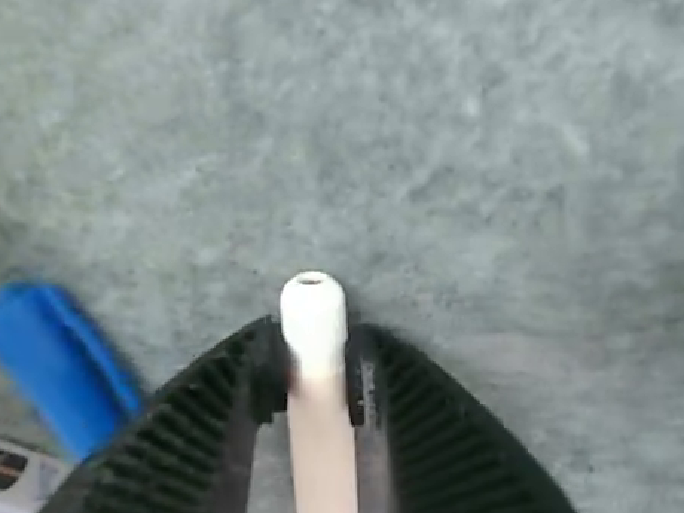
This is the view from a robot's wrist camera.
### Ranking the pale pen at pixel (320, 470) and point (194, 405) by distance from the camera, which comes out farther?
The pale pen at pixel (320, 470).

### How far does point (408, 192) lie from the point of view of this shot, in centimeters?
11.2 centimeters.

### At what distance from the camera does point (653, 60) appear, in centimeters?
10.1 centimeters.

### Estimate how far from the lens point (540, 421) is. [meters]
0.127 meters.

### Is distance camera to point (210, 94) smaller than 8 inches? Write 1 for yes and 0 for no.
1

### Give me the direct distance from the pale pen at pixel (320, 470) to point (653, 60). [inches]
3.5 inches.

